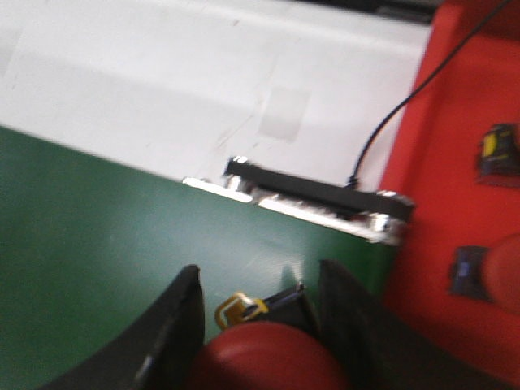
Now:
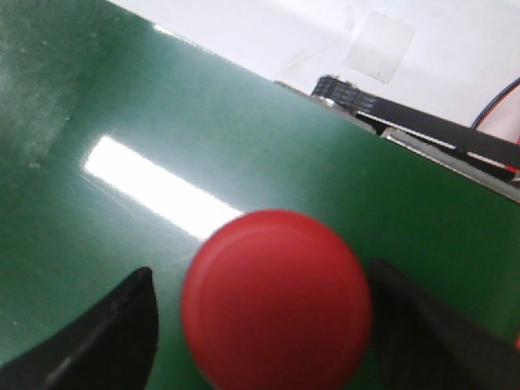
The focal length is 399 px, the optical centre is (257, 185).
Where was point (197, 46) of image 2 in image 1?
[125, 168]
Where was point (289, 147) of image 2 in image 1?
[198, 227]
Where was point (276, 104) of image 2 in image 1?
[185, 198]
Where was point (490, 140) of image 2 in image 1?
[341, 189]
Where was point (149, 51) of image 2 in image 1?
[94, 179]
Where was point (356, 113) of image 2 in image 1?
[253, 184]
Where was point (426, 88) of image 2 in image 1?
[325, 139]
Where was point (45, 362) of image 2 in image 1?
on the gripper
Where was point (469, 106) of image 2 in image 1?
[361, 145]
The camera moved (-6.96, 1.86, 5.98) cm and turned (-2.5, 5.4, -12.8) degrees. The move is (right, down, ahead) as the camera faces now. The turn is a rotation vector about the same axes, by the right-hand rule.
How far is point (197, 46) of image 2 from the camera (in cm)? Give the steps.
In image 1: (125, 168)
Lens distortion: small
Corrected for the turn = (125, 168) rotated by (2.5, -5.4, 12.8) degrees = (91, 115)
Shift in x = 91 − 197 = -106 px
Pixels from centre = 91 − 257 = -166 px
Depth = (focal length × move right − pixels from centre × move ahead) ÷ shift = (399 × (-6.96) − (-166) × 5.98) ÷ (-106) = (-2777.04 − (-992.68)) ÷ (-106) = -1784.36 ÷ (-106) = 16.8 cm
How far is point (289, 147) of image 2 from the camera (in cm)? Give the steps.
In image 1: (198, 227)
Lens distortion: small
Corrected for the turn = (198, 227) rotated by (2.5, -5.4, 12.8) degrees = (153, 192)
Shift in x = 153 − 289 = -136 px
Pixels from centre = 153 − 257 = -104 px
Depth = (focal length × move right − pixels from centre × move ahead) ÷ shift = (399 × (-6.96) − (-104) × 5.98) ÷ (-136) = (-2777.04 − (-621.92)) ÷ (-136) = -2155.12 ÷ (-136) = 15.8 cm
